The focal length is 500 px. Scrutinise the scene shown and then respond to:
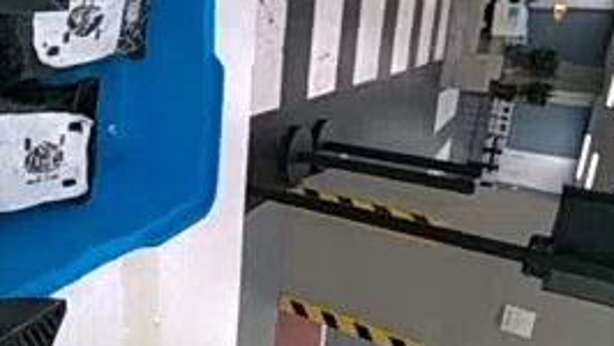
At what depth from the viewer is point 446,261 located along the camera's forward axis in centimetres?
241.9

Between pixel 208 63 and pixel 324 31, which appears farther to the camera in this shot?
pixel 324 31

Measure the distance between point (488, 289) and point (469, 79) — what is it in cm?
488.9

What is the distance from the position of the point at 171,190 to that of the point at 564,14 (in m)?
11.403

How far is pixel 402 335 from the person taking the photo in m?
2.597

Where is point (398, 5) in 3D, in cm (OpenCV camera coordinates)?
(69.7, -130.5, 393.6)

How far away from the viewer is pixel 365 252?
8.458ft

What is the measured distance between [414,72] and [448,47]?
1768mm

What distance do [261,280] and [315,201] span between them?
0.970 m

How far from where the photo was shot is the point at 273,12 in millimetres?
2135

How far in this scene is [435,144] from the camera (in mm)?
6967

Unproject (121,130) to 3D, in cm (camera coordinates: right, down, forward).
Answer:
(-14.3, -3.3, 37.0)

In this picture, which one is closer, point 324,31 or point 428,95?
point 324,31

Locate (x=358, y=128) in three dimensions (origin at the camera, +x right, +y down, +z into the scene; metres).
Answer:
(0.359, -0.325, 3.638)

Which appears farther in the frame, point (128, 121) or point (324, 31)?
point (324, 31)

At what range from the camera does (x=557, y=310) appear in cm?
227.5

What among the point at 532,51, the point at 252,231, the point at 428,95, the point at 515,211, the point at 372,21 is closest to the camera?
the point at 252,231

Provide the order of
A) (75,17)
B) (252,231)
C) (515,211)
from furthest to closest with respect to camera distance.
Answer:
(515,211), (252,231), (75,17)

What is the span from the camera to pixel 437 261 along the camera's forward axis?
2440mm

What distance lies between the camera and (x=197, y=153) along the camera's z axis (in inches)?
14.58

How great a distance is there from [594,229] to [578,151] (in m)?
10.393

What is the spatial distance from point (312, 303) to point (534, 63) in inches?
376.28

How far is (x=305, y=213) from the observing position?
266.7 cm
